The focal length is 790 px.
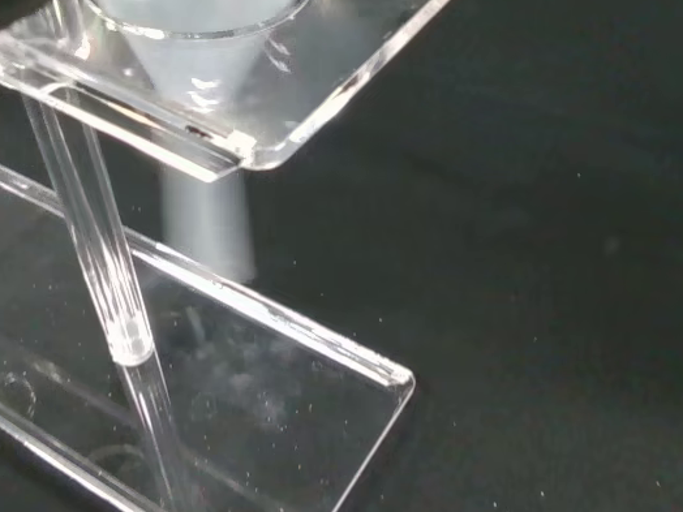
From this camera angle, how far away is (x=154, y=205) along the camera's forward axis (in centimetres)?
37.1

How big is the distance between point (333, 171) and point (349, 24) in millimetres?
244

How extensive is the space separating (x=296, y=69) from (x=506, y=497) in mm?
195

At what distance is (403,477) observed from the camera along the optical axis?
0.928 feet

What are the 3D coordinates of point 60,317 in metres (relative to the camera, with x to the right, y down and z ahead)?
(-0.114, 0.025, 0.323)

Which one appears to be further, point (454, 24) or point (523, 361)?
point (454, 24)

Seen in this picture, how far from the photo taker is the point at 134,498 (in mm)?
273

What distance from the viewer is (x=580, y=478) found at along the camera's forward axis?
11.22 inches

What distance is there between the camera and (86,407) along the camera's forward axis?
0.295 meters

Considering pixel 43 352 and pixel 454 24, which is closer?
pixel 43 352

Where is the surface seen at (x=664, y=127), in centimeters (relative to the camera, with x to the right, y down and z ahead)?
(16.5, -6.6, 41.6)

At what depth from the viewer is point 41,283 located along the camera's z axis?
0.334m

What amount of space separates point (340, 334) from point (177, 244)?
0.287 feet

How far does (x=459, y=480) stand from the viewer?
28.3 centimetres

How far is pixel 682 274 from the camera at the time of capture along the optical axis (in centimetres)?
35.0

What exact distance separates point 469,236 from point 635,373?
0.091 meters

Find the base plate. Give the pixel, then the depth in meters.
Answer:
(292, 394), 0.300 meters

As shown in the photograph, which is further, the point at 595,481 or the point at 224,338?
the point at 224,338
